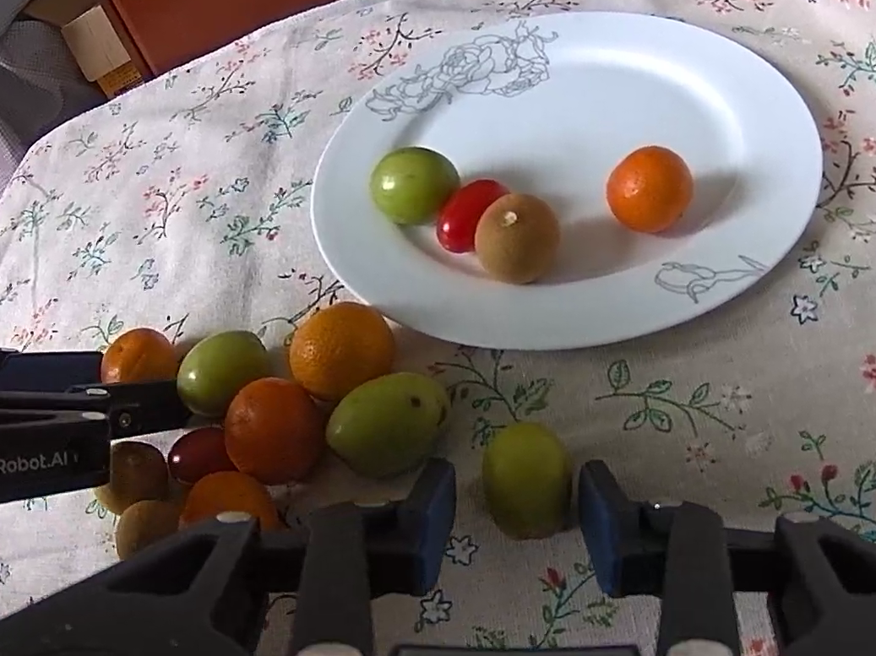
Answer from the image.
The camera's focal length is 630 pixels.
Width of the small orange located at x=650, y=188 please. 3.0cm
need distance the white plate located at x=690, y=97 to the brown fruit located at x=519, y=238 12.1cm
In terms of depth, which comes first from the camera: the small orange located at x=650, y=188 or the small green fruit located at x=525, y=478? The small green fruit
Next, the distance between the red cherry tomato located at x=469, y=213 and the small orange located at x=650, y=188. 6.2cm
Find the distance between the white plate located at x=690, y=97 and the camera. 25.3cm
